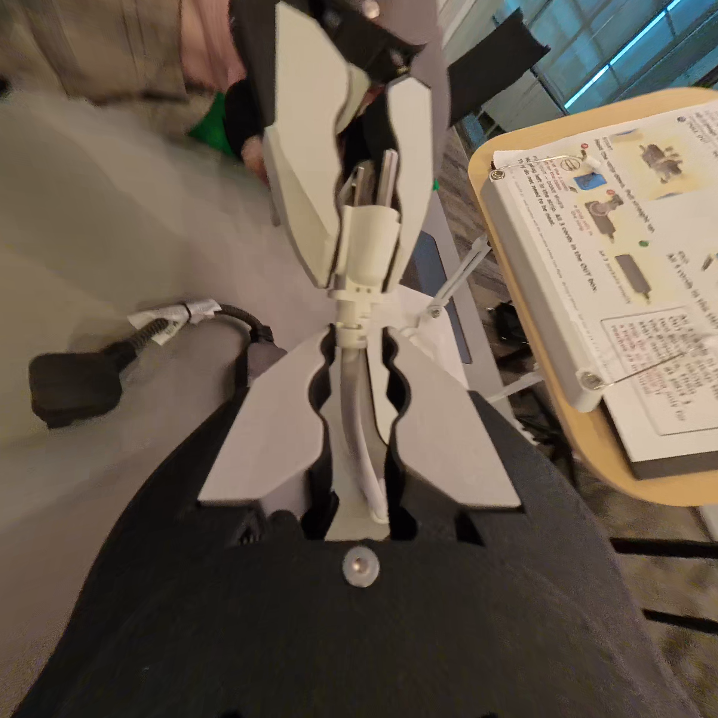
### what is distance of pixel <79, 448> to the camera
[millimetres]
Around 176 mm.

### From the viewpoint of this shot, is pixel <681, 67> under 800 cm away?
Yes.

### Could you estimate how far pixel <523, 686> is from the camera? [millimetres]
Around 38 mm.

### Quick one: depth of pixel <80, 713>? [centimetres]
Around 3.6 cm.

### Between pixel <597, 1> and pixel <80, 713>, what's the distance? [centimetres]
Around 693.3 cm.

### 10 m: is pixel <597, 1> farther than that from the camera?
No.

